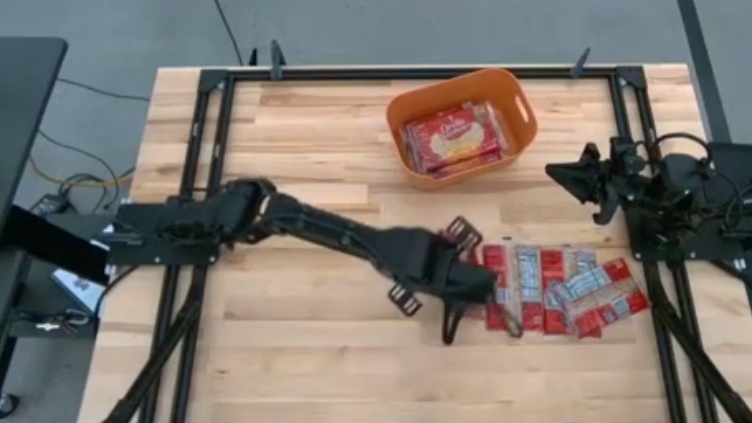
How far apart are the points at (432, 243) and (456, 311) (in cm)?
17.4
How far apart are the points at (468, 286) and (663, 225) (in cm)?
42.0
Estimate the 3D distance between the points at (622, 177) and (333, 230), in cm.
46.1
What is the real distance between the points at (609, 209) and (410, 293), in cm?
33.7
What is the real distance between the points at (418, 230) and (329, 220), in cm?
12.0
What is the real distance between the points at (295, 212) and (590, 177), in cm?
46.1
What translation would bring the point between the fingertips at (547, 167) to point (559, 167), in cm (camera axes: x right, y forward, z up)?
2.0, 0.4, 0.0
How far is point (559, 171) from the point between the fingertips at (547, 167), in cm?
2.2
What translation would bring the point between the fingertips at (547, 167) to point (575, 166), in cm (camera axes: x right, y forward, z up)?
4.8, 0.4, 0.3
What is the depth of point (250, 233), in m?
0.690
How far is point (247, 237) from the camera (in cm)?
69.4
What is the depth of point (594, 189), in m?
0.832
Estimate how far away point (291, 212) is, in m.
0.675
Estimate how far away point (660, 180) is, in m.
0.804
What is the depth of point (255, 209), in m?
0.728
